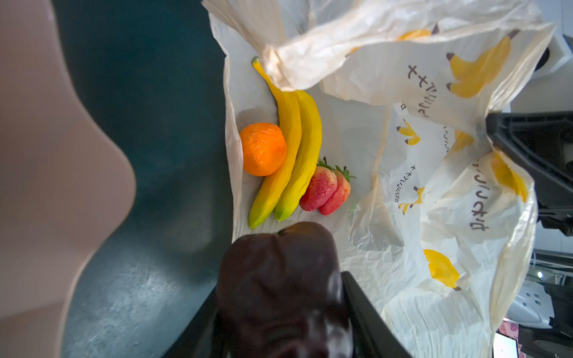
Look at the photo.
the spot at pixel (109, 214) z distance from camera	10 centimetres
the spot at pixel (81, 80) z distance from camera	14 centimetres
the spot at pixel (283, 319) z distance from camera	6 centimetres
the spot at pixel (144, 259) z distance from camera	17 centimetres
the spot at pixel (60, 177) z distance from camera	10 centimetres
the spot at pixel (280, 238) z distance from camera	8 centimetres
